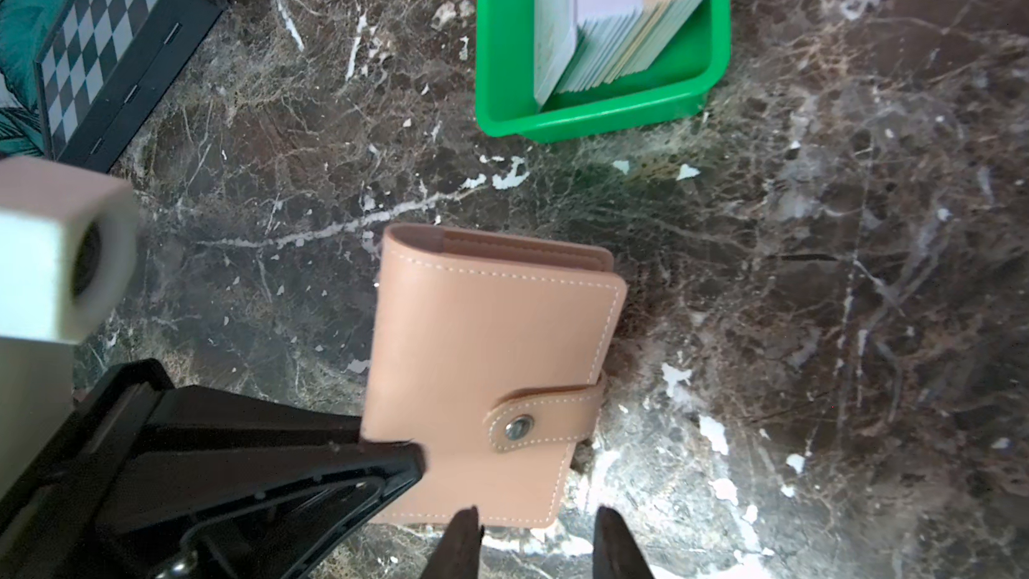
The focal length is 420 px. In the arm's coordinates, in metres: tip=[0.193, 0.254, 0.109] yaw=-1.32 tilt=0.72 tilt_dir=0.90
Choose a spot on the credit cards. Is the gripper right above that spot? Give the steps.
Credit cards: pixel (618, 2)
Where the gripper would land: (634, 435)
Offset right in the picture ≈ 0.010 m (measured in the arm's xy plane; from this camera angle, the point appears left of the landing spot)
Offset up in the picture ≈ 0.148 m
Picture right, in the arm's axes = (cos(yaw), sin(yaw)) = (cos(-1.32), sin(-1.32)) = (0.248, -0.969)
Picture up, in the arm's axes = (-sin(yaw), cos(yaw)) = (0.969, 0.248)
Move = offset right × picture right + offset up × picture up = 0.010 × (0.248, -0.969) + 0.148 × (0.969, 0.248) = (0.146, 0.027) m
New position = tip + move = (0.193, 0.254) + (0.146, 0.027) = (0.339, 0.281) m
Length of the move = √(0.146² + 0.027²) = 0.148 m
Lined up (within 0.02 m)? 0.148 ≥ 0.02, so no
